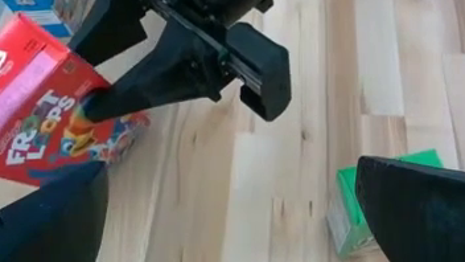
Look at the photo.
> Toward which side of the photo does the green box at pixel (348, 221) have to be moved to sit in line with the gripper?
Left
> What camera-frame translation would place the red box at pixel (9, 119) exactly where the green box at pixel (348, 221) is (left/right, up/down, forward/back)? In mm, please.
Right 202 mm; down 76 mm; forward 95 mm
